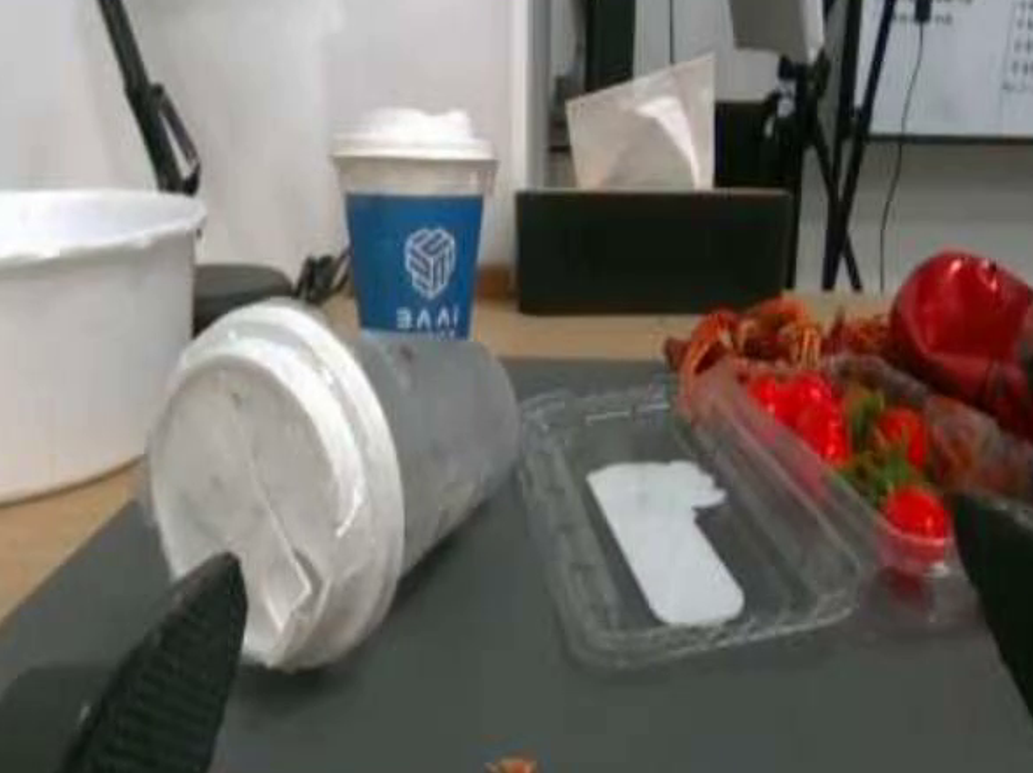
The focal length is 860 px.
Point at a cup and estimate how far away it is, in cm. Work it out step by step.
Pixel: (414, 172)
Edge pixels: (347, 215), (480, 227)
Size in pixels = sqrt((480 - 347)**2 + (227 - 215)**2) = 134 px
Actual size ~ 6.9 cm
Depth = focal length * actual size / size in pixels = 860 * 6.9 / 134 = 44.3 cm
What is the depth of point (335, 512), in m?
0.25
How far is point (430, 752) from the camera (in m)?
0.25
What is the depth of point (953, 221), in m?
2.61
